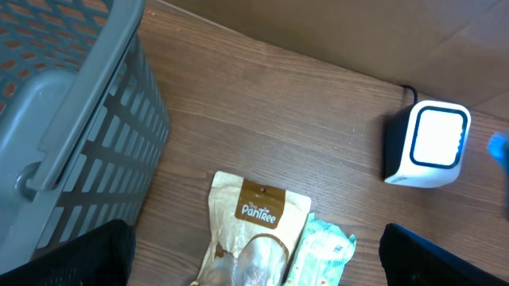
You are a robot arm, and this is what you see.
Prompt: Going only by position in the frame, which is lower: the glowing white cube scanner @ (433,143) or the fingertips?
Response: In the frame, the fingertips appear lower than the glowing white cube scanner @ (433,143).

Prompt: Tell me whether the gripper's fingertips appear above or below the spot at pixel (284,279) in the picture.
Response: In the picture, the gripper's fingertips are above the spot at pixel (284,279).

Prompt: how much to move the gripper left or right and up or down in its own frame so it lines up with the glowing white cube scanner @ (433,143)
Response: Move 251 millimetres right and 86 millimetres down.

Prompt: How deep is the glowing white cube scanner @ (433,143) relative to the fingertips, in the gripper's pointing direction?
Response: Approx. 254 millimetres.

